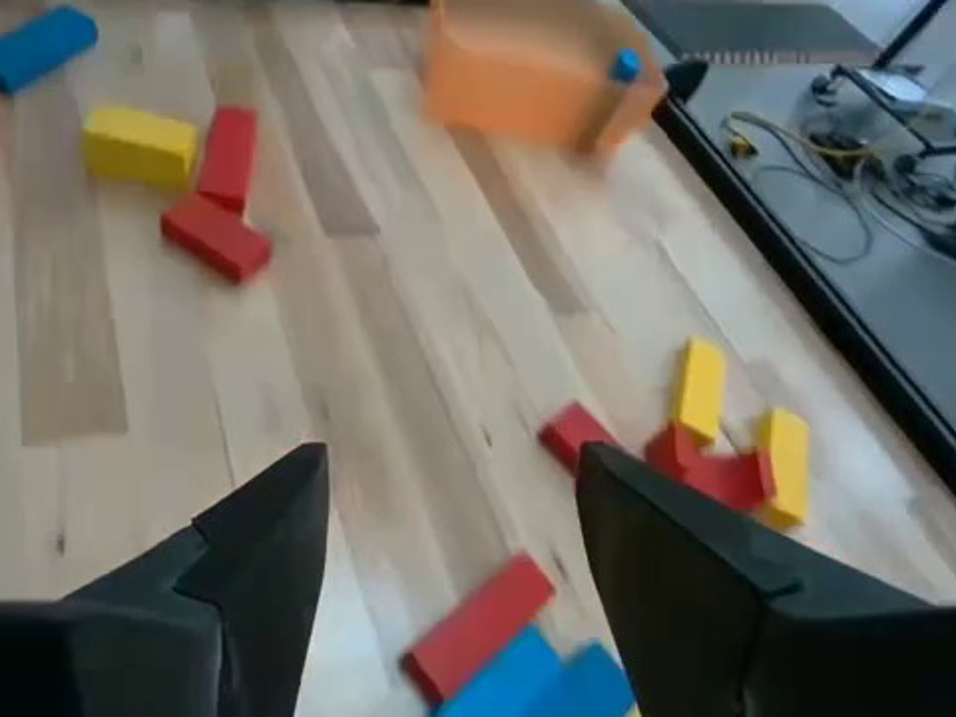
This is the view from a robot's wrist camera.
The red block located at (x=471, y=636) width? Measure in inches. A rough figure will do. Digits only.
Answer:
1
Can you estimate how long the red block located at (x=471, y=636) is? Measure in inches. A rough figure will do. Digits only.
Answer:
3
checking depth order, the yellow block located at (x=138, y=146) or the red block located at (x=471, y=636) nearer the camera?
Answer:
red block
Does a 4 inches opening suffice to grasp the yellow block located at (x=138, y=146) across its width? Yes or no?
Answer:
yes
